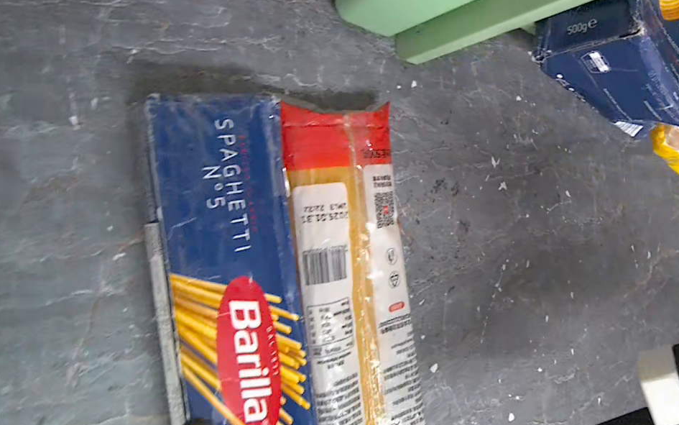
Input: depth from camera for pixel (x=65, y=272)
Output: Close to 28.3 centimetres.
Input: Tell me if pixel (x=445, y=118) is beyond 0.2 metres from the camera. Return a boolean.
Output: True
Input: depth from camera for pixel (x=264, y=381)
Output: 28.7 centimetres.
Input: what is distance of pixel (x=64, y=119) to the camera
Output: Somewhere near 28.2 centimetres.
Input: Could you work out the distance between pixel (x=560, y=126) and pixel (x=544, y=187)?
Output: The distance is about 7.4 centimetres.
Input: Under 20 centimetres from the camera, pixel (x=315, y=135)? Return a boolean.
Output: False
